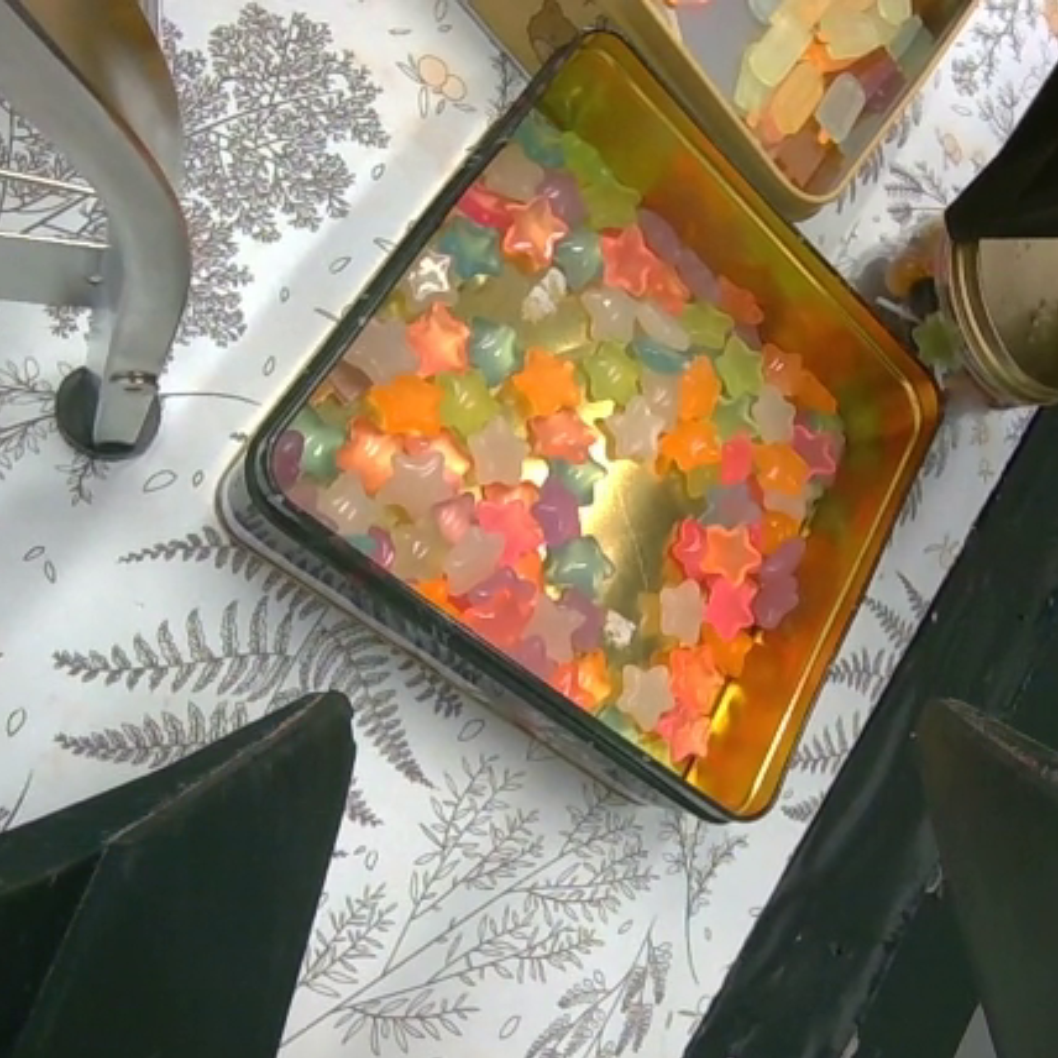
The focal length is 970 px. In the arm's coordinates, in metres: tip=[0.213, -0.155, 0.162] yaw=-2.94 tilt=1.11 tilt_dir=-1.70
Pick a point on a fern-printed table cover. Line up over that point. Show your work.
Fern-printed table cover: at (527, 938)
Where the gripper would land: (351, 722)
Error right in the picture ≈ 0.056 m
Error up in the picture ≈ -0.065 m
Picture right, in the arm's axes = (cos(yaw), sin(yaw)) = (cos(-2.94), sin(-2.94)) = (-0.980, -0.200)
Picture up, in the arm's axes = (-sin(yaw), cos(yaw)) = (0.200, -0.980)
Move = error right × picture right + error up × picture up = 0.056 × (-0.980, -0.200) + (-0.065) × (0.200, -0.980) = (-0.068, 0.053) m
Target = tip + move = (0.213, -0.155) + (-0.068, 0.053) = (0.145, -0.102) m
Length of the move = √((-0.068)² + 0.053²) = 0.086 m
Lined up to begin with (within 0.02 m)? 0.086 ≥ 0.02, so no
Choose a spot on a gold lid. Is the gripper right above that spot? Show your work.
Gold lid: at (1034, 297)
Where the gripper would land: (351, 722)
Error right in the picture ≈ 0.215 m
Error up in the picture ≈ 0.153 m
Picture right, in the arm's axes = (cos(yaw), sin(yaw)) = (cos(-2.94), sin(-2.94)) = (-0.980, -0.200)
Picture up, in the arm's axes = (-sin(yaw), cos(yaw)) = (0.200, -0.980)
Move = error right × picture right + error up × picture up = 0.215 × (-0.980, -0.200) + 0.153 × (0.200, -0.980) = (-0.180, -0.193) m
Target = tip + move = (0.213, -0.155) + (-0.180, -0.193) = (0.033, -0.348) m
Length of the move = √((-0.180)² + (-0.193)²) = 0.264 m
Lined up (within 0.02 m)? 0.264 ≥ 0.02, so no
